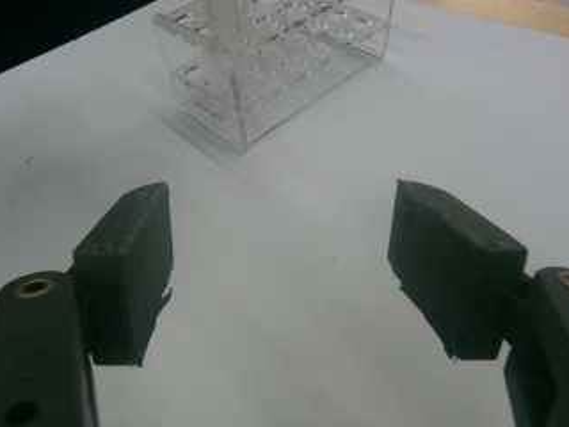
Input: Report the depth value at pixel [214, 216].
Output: Approx. 23.1 cm
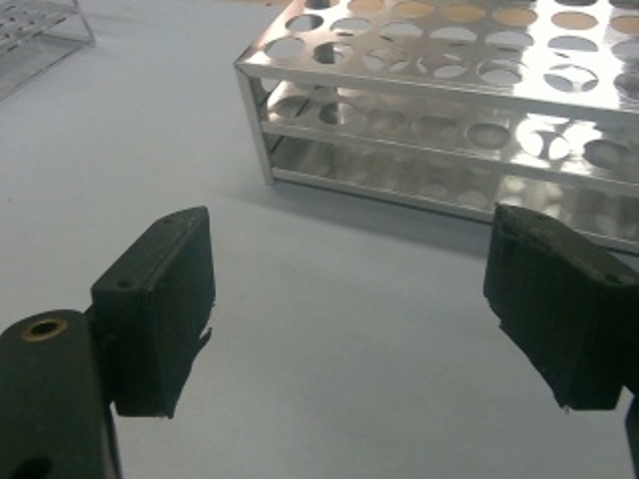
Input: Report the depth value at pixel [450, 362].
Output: Approx. 16.8 cm
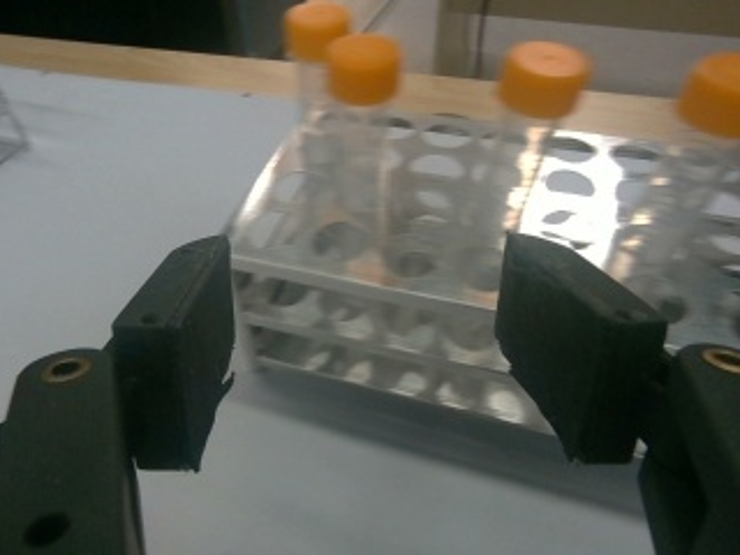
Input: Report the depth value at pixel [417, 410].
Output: Approx. 20.4 cm
